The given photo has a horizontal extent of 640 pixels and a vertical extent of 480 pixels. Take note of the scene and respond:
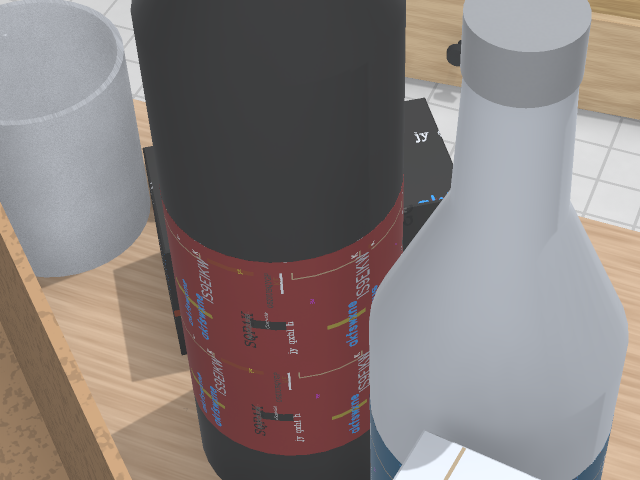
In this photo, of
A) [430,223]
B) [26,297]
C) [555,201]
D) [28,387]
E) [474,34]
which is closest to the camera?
[474,34]

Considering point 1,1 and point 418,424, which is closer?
point 418,424

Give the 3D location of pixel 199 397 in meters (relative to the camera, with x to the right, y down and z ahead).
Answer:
(-0.049, 0.064, 0.567)

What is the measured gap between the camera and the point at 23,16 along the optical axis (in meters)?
0.67

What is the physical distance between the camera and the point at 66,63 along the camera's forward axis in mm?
693

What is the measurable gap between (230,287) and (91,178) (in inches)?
7.03

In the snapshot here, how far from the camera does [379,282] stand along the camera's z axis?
19.91 inches

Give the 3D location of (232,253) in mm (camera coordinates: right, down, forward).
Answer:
(-30, 5, 474)

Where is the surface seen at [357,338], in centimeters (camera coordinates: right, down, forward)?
(1.4, 3.6, 51.6)

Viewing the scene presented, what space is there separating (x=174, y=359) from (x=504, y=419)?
0.932 ft

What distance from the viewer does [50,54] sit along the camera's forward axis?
0.69m

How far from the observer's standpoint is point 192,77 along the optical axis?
0.42 meters

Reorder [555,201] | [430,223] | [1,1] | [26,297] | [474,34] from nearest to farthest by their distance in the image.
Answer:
[474,34] < [555,201] < [430,223] < [26,297] < [1,1]

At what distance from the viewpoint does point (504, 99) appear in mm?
329

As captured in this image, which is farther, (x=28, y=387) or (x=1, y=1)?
(x=1, y=1)

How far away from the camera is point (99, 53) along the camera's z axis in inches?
26.62

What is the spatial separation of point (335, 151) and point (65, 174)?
0.744 ft

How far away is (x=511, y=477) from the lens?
1.222 ft

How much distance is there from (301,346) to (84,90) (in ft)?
0.83

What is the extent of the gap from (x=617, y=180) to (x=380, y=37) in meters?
1.18

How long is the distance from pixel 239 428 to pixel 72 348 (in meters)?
0.13

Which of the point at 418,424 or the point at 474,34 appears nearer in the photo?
the point at 474,34

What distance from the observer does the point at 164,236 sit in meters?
0.60
